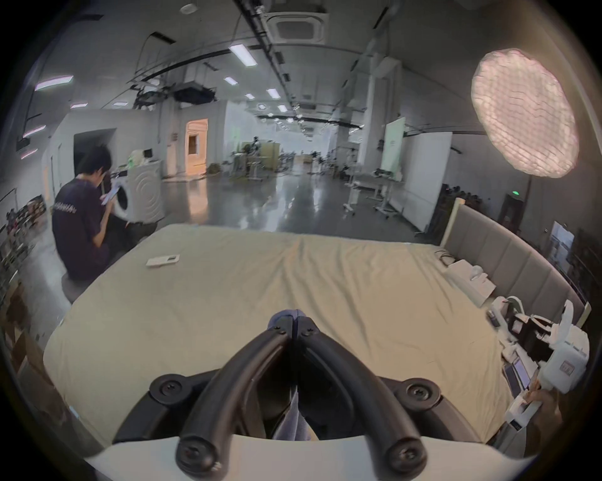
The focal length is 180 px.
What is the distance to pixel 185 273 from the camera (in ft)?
1.978

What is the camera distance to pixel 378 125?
474.8 cm

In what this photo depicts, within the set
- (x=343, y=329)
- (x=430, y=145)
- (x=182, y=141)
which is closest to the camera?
(x=343, y=329)

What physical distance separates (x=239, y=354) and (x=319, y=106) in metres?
8.277

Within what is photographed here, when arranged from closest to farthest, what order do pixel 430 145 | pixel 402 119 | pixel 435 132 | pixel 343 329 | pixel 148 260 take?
pixel 343 329, pixel 148 260, pixel 435 132, pixel 430 145, pixel 402 119

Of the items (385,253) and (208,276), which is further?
(385,253)

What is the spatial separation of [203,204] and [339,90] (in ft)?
23.018

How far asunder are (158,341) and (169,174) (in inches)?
304.74

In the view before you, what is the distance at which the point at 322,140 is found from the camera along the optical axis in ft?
21.026

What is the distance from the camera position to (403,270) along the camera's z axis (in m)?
0.774

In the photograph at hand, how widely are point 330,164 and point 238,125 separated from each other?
4105mm

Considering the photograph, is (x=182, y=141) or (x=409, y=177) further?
(x=182, y=141)

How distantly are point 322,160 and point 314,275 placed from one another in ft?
21.720

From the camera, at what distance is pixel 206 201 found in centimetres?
320.3

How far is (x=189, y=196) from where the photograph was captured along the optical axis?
11.362ft

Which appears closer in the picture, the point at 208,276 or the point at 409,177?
the point at 208,276

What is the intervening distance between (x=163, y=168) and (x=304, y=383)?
319.35 inches

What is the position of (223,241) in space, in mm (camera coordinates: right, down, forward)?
(-399, 1, 856)

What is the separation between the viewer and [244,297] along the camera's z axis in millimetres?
546

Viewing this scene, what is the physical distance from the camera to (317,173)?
651.2cm

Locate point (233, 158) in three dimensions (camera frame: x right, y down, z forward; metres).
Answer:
(-2.547, -3.127, 5.976)

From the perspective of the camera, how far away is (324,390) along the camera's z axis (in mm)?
61

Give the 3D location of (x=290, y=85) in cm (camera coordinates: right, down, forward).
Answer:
(-41.7, -631.4, 538.8)
